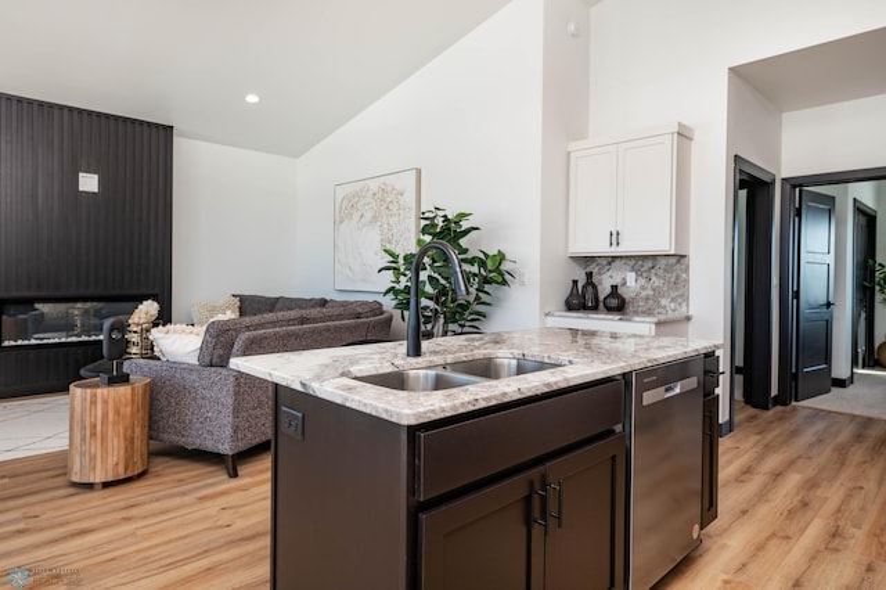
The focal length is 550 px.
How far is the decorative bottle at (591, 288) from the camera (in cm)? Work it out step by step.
Edge pixels: (587, 270), (591, 310)
True size ≈ 33.7 cm
Size in pixels = √((591 − 587)² + (310 − 270)²) = 40 px
Depth = focal length × true size ÷ size in pixels = 550 × 33.7 ÷ 40 = 463.4 cm
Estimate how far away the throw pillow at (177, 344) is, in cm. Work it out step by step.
Edge pixels: (149, 338), (203, 338)
True size ≈ 33.1 cm
Size in pixels = 203 − 149 = 54 px
Depth = focal length × true size ÷ size in pixels = 550 × 33.1 ÷ 54 = 337.1 cm
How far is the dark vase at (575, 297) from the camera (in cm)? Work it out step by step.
Edge pixels: (573, 279), (573, 311)
True size ≈ 26.9 cm
Size in pixels = 311 − 279 = 32 px
Depth = focal length × true size ÷ size in pixels = 550 × 26.9 ÷ 32 = 462.3 cm
